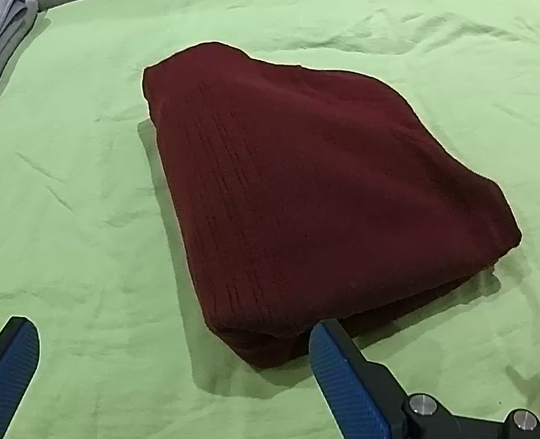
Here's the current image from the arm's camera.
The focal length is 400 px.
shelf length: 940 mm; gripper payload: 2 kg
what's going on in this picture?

a folded dark red piece of fabric is lying on a light green sheet, with a gripper's two blue and black fingers at the bottom of the view.

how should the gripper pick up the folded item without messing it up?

grip all the layers together at a folded edge and lift slowly so it doesn't come undone.

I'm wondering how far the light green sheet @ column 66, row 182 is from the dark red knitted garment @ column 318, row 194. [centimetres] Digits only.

24.1

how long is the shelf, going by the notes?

940 mm

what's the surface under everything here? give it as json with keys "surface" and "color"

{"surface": "slightly wrinkled fabric sheet", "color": "light green"}

